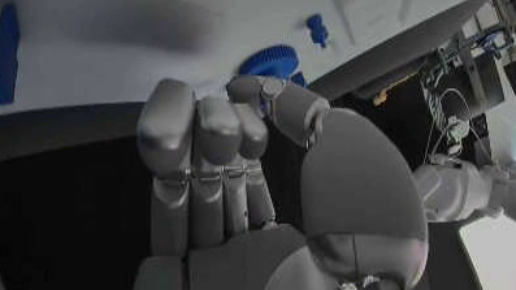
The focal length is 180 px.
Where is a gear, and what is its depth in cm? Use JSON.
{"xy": [272, 63], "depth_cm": 14.2}
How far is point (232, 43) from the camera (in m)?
0.120
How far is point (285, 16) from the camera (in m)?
0.113
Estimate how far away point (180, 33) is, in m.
0.088
